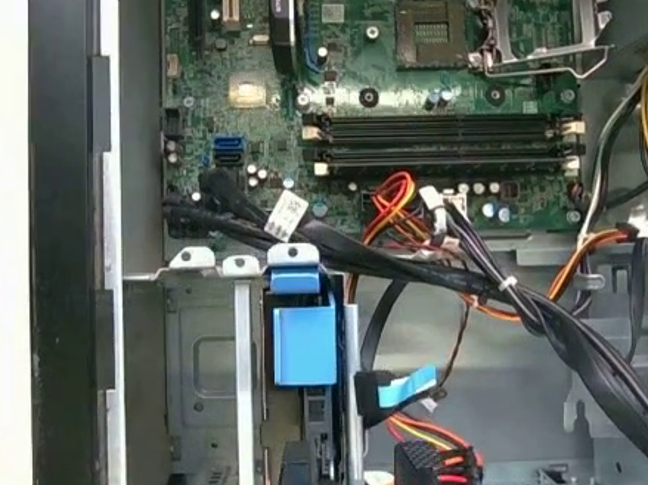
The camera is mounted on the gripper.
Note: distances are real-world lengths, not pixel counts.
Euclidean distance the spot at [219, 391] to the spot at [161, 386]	3.5 cm
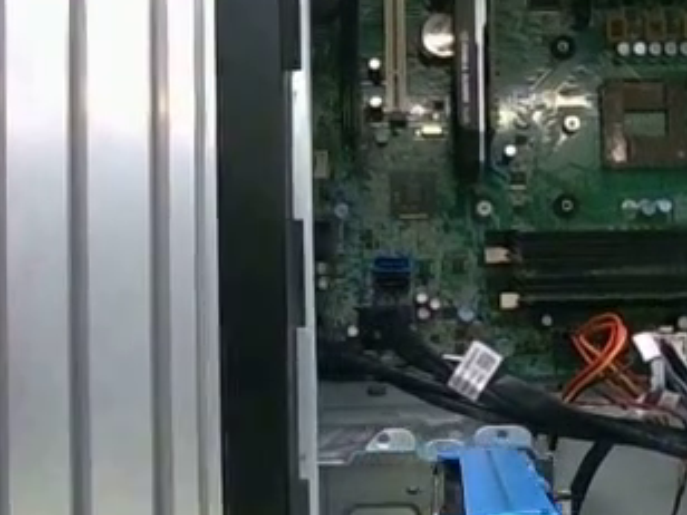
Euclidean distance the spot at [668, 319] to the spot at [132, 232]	25.9 cm
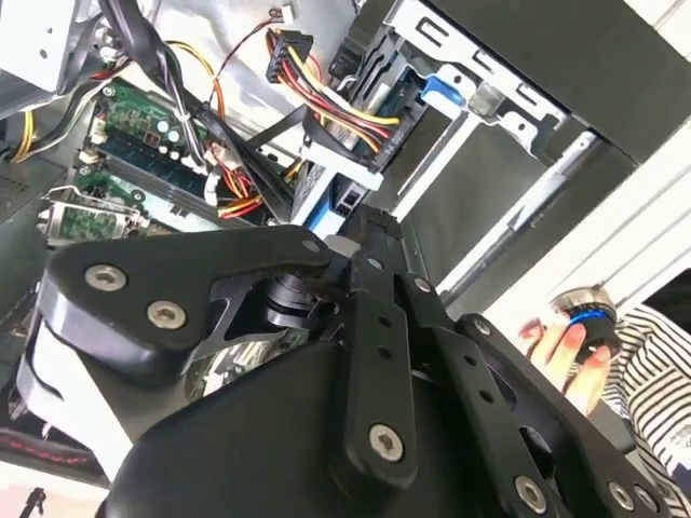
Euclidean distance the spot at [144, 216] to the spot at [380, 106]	26.0 cm
